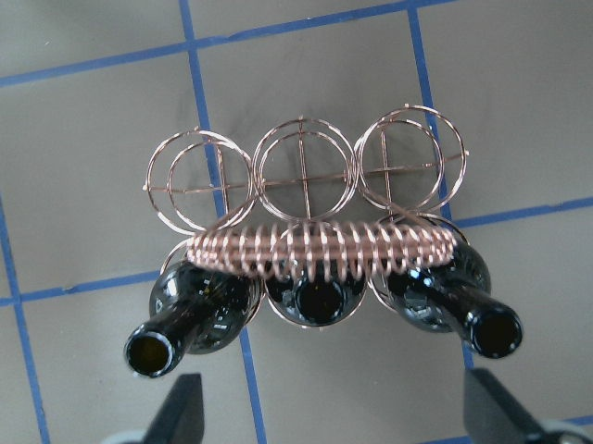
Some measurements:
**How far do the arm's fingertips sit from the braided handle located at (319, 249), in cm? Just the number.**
5.4

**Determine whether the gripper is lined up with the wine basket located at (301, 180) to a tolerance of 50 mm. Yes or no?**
No

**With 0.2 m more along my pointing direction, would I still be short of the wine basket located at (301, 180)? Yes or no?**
Yes

